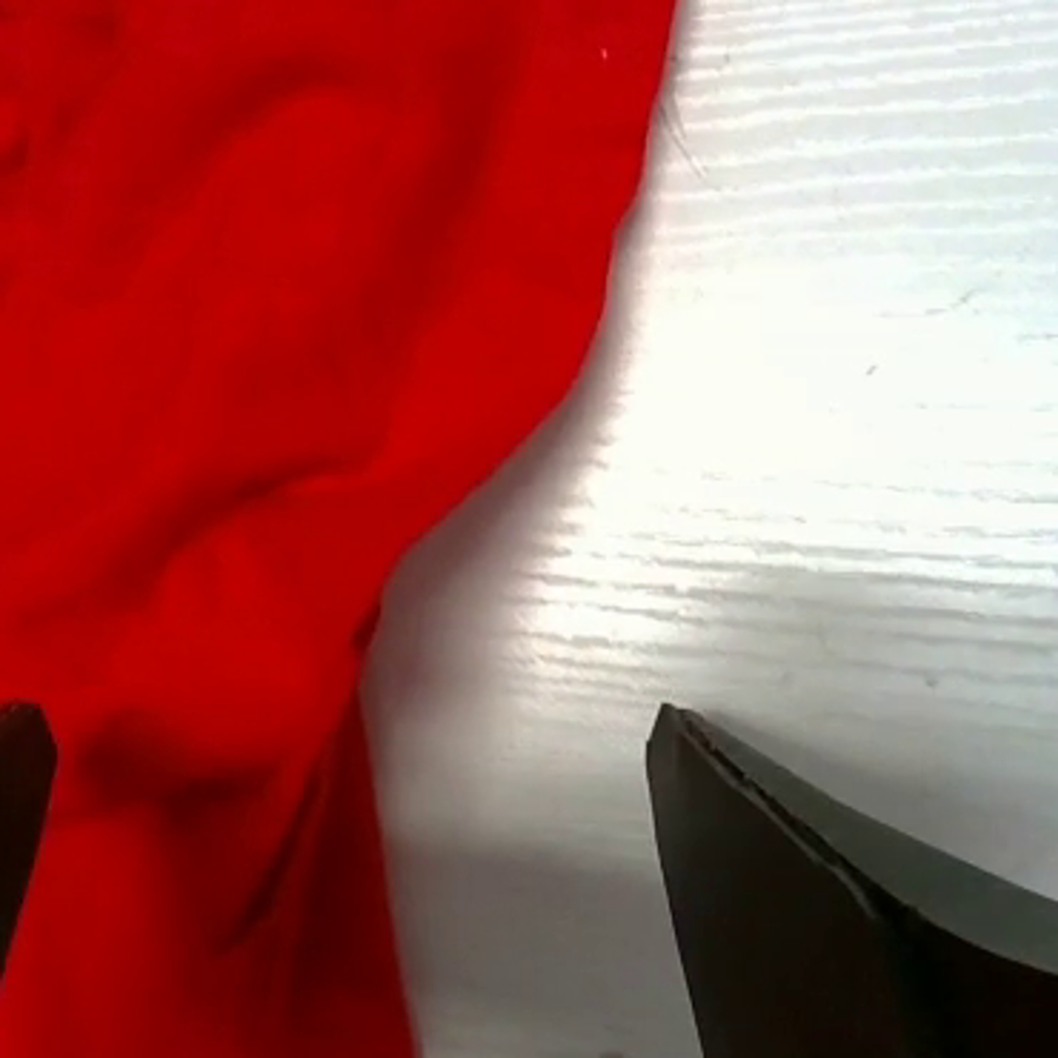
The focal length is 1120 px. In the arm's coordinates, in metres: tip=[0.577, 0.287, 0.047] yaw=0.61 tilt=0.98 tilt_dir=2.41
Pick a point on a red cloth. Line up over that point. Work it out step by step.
Red cloth: at (4, 307)
Where the gripper would land: (407, 728)
Error right in the image ≈ -0.073 m
Error up in the image ≈ 0.072 m
Image right, in the arm's axes = (cos(yaw), sin(yaw)) = (cos(0.61), sin(0.61)) = (0.820, 0.573)
Image up, in the arm's axes = (-sin(yaw), cos(yaw)) = (-0.573, 0.820)
Move = error right * image right + error up * image up = -0.073 * (0.820, 0.573) + 0.072 * (-0.573, 0.820) = (-0.101, 0.017) m
Goal = tip + move = (0.577, 0.287) + (-0.101, 0.017) = (0.476, 0.304) m
Distance to move = sqrt((-0.101)^2 + 0.017^2) = 0.102 m
Lined up before the move (within 0.02 m)? 0.102 >= 0.02, so no
